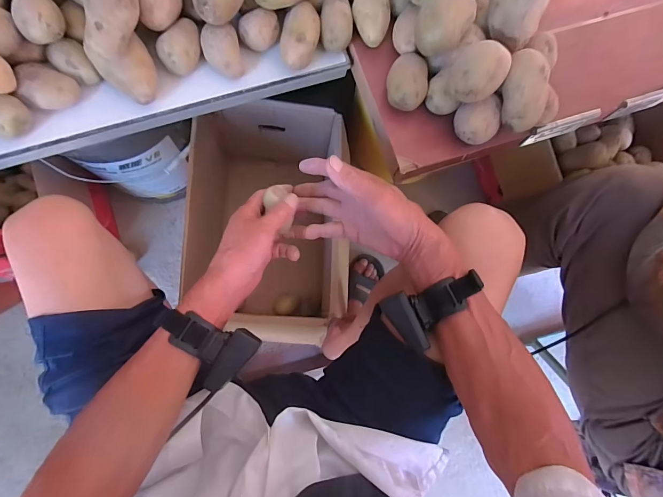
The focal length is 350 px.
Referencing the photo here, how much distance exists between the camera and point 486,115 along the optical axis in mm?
457

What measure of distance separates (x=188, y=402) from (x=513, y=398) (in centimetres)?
32.8

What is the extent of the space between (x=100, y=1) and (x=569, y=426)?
0.65 metres

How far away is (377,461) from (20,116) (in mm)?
607

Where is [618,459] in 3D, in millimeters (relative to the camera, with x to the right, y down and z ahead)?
(405, 300, 493)

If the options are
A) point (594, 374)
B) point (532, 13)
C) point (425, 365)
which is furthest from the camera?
point (594, 374)

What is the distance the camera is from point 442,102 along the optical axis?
47.1cm

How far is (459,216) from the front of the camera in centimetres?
41.9

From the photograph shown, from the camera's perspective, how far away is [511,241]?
1.336 feet

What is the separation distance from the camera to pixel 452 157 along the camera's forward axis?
1.642 ft

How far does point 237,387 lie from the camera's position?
1.314 feet

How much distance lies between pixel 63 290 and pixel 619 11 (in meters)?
0.88

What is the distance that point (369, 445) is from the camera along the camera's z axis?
403 millimetres

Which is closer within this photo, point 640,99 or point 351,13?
point 351,13

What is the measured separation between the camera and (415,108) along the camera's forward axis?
48.6 cm

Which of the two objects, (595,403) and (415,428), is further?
(595,403)

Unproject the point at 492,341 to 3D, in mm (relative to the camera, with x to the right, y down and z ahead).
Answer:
(158, 93, 344)

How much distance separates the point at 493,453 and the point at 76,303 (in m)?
0.49

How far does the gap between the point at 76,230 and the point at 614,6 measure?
0.84 m

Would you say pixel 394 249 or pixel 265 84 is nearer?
pixel 394 249

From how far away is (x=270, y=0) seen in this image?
0.45 metres

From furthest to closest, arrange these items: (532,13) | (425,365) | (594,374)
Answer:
1. (594,374)
2. (532,13)
3. (425,365)

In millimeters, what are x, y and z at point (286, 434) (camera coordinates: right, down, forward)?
(-49, 201, 362)
